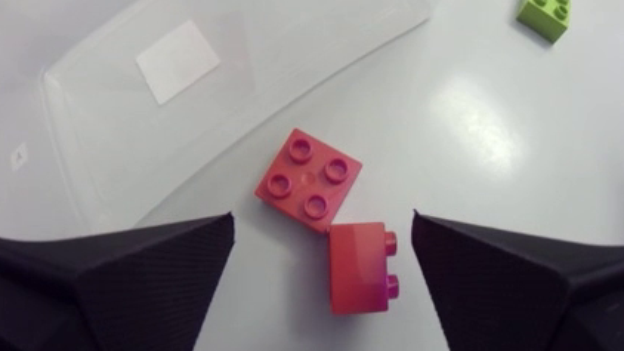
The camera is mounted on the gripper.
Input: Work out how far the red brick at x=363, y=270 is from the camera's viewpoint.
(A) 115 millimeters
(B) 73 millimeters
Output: A
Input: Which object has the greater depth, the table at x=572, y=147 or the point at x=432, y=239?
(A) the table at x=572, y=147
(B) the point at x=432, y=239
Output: A
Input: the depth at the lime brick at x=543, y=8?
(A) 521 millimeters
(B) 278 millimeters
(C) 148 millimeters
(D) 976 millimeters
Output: C
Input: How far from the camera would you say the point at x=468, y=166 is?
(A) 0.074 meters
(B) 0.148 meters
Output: B
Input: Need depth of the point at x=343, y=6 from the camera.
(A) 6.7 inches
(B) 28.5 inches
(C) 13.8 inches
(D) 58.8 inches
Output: A
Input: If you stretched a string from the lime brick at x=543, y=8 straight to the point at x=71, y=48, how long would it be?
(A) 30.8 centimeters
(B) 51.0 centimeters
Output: A
